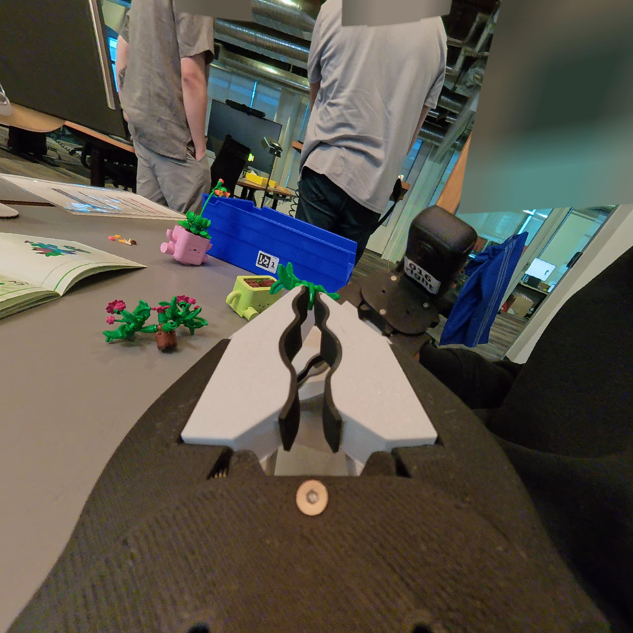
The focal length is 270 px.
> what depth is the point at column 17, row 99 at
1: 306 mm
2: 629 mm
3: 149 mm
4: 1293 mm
1: 306 mm
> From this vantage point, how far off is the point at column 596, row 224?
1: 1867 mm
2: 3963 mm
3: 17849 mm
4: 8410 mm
2: 3963 mm
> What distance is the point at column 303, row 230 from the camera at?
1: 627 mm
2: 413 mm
1: 627 mm
